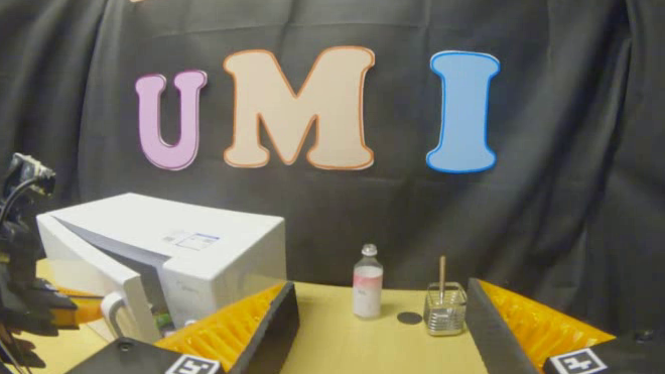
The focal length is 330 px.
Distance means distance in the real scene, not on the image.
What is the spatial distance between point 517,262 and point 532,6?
769 mm

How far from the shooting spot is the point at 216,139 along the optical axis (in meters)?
0.812

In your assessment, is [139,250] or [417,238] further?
[417,238]

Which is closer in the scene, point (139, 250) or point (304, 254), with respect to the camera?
point (139, 250)

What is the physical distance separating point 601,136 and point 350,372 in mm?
829

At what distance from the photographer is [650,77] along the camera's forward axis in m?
0.439

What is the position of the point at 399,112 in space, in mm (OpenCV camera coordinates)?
(152, -193, 708)

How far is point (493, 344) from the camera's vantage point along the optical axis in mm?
100

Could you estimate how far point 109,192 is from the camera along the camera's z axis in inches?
37.33

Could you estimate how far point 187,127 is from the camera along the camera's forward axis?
82.6 cm

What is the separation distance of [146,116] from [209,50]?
0.997ft

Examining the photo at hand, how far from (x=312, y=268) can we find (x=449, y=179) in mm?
436

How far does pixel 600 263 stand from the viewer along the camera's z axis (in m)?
0.617

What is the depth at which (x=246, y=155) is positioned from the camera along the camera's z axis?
0.802m

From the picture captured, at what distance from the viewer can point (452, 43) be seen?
2.116ft

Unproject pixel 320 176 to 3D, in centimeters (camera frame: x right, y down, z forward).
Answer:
(-2.8, -2.7, 77.5)

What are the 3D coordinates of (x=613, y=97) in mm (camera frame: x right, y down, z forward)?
(704, -239, 554)

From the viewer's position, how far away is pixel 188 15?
0.770 m

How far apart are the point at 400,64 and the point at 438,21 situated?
15.7 centimetres

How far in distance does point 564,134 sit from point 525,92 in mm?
155
